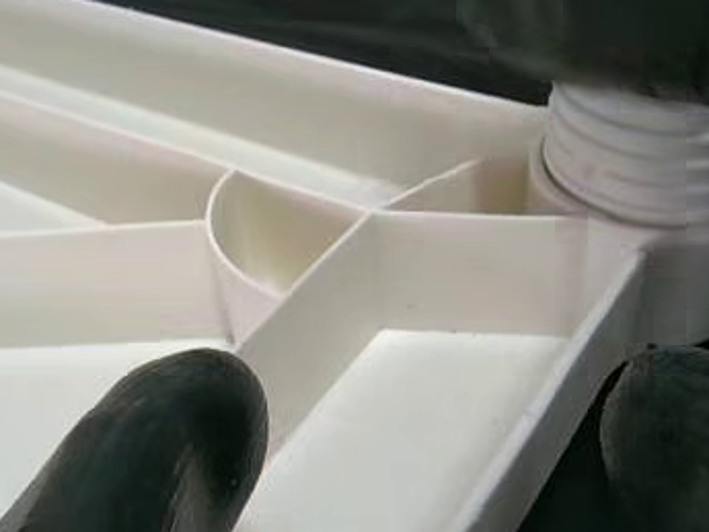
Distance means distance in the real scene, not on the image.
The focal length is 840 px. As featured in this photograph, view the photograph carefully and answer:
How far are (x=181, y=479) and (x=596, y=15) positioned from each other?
0.101m

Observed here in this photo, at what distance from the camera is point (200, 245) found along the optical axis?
16.3 cm

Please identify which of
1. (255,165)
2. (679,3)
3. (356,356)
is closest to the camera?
(679,3)

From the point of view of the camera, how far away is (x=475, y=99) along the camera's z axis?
17.3cm

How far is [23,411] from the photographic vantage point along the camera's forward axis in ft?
0.508

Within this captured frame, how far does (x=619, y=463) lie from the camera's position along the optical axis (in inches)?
4.00

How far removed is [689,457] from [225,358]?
2.03 inches

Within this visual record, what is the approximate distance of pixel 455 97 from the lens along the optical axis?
0.574ft

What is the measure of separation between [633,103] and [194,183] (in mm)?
95

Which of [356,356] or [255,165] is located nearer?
[356,356]

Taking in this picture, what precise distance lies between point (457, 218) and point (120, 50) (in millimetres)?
111

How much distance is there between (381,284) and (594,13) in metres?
0.061

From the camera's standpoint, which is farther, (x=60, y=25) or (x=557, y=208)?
(x=60, y=25)

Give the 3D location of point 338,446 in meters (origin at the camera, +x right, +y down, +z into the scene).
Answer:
(-0.003, 0.031, 0.142)

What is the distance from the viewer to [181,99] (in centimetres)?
21.5

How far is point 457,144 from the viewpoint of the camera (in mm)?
181

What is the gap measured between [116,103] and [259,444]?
15.4 cm

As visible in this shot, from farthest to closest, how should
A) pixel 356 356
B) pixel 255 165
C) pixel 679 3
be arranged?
pixel 255 165, pixel 356 356, pixel 679 3

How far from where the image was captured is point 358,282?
6.25 inches

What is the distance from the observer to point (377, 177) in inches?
7.74

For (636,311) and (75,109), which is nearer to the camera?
(636,311)

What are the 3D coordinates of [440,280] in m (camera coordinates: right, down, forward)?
(0.017, 0.003, 0.161)

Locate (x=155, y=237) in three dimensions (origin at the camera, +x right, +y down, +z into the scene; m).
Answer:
(-0.038, -0.005, 0.163)
